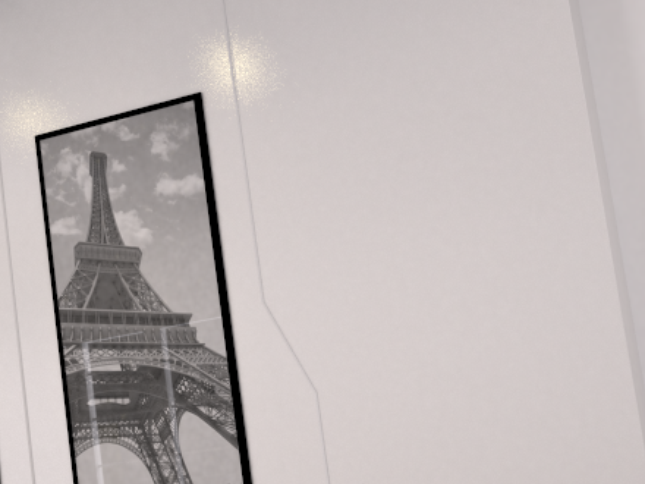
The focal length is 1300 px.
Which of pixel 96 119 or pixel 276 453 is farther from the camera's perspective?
pixel 96 119

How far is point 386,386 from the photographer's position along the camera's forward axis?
15.2 feet

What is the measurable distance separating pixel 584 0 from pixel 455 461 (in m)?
1.69

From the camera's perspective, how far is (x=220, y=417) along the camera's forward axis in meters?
4.89

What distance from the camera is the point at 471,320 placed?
4509mm

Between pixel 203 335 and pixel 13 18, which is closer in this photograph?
pixel 203 335

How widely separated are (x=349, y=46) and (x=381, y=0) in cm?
20

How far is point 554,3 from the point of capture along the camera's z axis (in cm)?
446

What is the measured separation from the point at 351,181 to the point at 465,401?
90cm

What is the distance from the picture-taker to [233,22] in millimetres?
5005

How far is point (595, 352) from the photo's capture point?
4.31m

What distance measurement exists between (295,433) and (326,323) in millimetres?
419

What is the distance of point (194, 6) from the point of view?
5086mm

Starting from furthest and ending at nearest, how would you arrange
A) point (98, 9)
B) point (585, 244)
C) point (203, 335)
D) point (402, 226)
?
point (98, 9) > point (203, 335) > point (402, 226) > point (585, 244)

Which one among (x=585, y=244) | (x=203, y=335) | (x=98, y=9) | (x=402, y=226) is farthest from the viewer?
(x=98, y=9)

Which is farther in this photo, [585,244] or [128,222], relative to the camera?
[128,222]

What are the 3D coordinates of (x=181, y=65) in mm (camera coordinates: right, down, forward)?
(-548, -687, 5097)

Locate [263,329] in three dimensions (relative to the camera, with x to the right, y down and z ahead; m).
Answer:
(-0.22, 0.32, 4.86)

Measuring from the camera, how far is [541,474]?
4360mm

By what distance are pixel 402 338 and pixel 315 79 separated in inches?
40.0

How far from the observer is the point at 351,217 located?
4732mm

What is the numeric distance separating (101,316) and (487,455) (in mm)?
1652

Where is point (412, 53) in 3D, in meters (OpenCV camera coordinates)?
(0.33, -0.68, 4.67)
